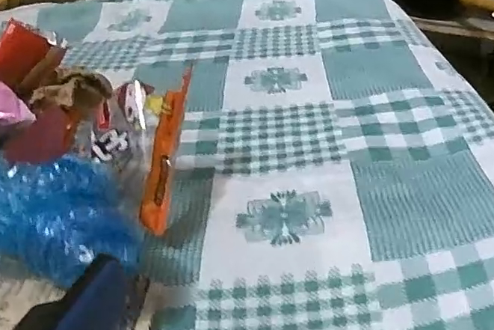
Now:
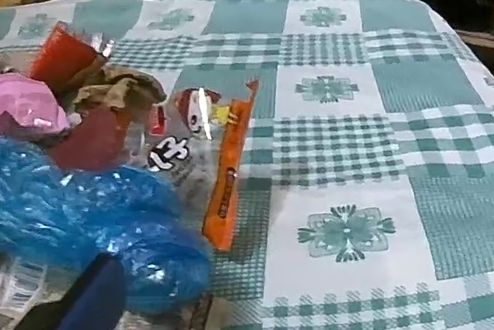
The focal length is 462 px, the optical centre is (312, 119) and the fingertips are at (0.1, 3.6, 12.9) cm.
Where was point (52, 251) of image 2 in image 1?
[0, 238]
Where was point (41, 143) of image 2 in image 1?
out of view
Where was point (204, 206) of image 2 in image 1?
[140, 193]
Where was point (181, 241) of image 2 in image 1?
[113, 224]
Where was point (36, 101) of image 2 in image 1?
out of view
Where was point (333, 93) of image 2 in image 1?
[281, 84]
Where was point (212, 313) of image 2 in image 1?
[149, 297]
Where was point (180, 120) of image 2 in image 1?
[120, 113]
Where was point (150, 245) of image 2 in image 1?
[81, 228]
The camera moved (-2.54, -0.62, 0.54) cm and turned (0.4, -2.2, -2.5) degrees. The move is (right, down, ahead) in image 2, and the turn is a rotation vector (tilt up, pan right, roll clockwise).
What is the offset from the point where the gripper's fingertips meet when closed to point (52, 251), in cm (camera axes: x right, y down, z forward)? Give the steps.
Match in image 1: (0, 238)
Lens distortion: too large to triangulate
Depth by eye ≈ 15.5 cm
Right of the camera ≈ -10.2 cm
Down from the camera ≈ 5.2 cm
From the fingertips = (right, down, depth) - fingertips = (-10.2, 5.2, 15.5) - (0.1, 3.6, 12.9) = (-10.3, 1.6, 2.6) cm
Between the fingers? no
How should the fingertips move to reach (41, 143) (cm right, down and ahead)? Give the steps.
Match in image 1: out of view, so can't triangulate
Depth by eye ≈ 25.0 cm
Right of the camera ≈ -16.8 cm
Down from the camera ≈ 1.5 cm
From the fingertips = (right, down, depth) - fingertips = (-16.8, 1.5, 25.0) - (0.1, 3.6, 12.9) = (-16.9, -2.1, 12.1) cm
Between the fingers? no
